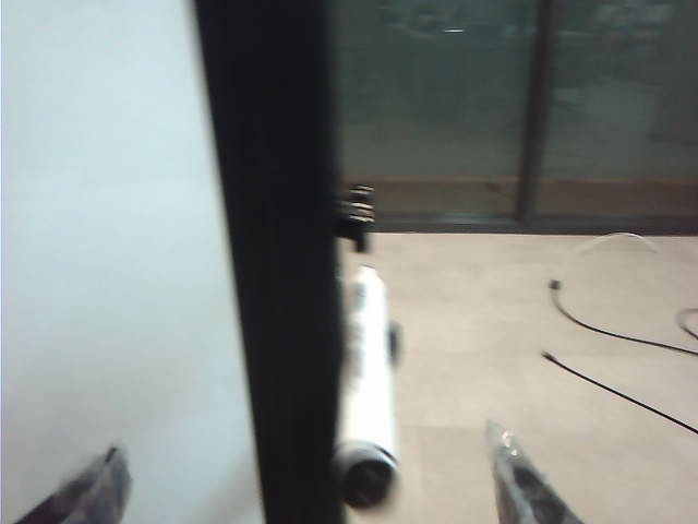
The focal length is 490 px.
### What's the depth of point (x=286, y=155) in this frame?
13.1 cm.

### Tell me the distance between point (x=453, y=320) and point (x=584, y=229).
101.4 cm.

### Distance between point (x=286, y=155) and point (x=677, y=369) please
169.6 cm.

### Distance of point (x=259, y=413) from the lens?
18.6 cm.

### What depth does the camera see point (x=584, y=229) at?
231.1 cm.

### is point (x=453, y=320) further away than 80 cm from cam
Yes.

